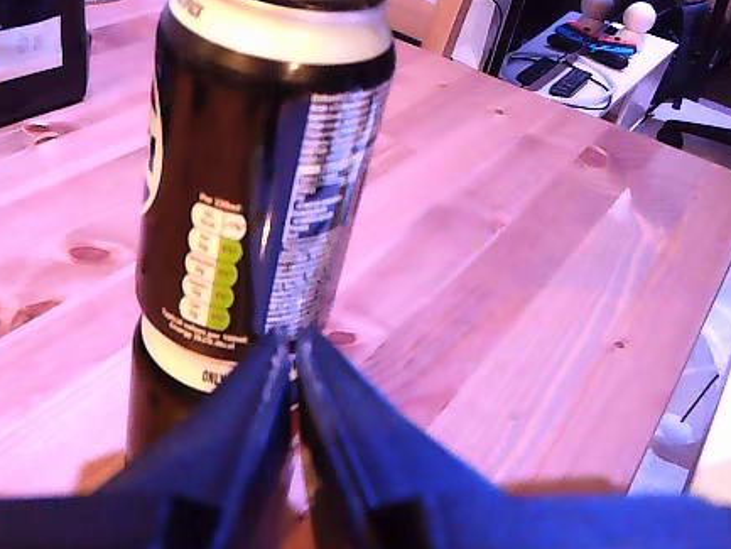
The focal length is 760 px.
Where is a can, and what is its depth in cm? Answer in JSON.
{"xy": [272, 78], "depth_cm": 17.8}
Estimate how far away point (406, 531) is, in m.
0.061
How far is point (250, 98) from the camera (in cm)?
18.1
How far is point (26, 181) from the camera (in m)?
0.501
